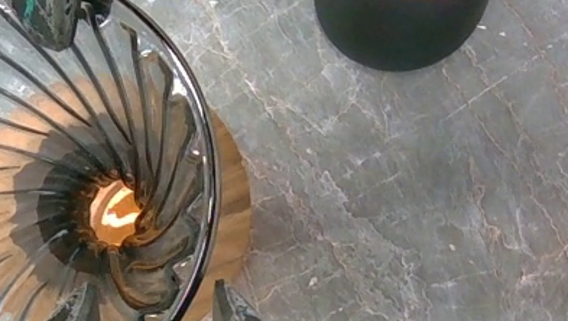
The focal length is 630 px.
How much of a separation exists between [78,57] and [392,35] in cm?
20.1

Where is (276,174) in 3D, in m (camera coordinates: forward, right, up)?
(0.353, -0.005, -0.008)

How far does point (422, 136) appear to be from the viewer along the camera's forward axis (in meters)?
0.360

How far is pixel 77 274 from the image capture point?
198mm

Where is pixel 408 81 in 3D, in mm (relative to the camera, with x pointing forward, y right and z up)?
(366, 65, 42)

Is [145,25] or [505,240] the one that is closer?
[145,25]

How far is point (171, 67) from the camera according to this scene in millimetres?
146

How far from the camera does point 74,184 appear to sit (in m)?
0.203

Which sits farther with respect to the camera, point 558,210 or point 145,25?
point 558,210

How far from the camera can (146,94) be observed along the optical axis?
16.1 cm

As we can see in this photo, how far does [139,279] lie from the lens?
0.177 metres

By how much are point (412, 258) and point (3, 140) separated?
0.232m

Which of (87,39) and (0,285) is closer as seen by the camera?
(87,39)

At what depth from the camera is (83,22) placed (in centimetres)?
15.2

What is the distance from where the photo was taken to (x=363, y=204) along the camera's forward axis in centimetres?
35.1

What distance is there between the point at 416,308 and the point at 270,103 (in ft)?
0.446
